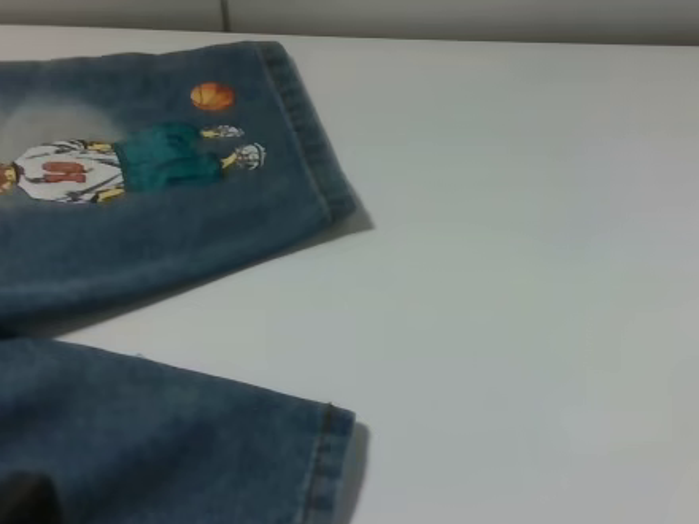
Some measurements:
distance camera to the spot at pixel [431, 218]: 565 mm
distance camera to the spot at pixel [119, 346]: 496 mm
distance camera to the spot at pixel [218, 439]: 450 mm
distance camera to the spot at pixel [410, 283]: 527 mm
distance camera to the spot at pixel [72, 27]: 711 mm
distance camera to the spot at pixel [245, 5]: 715 mm
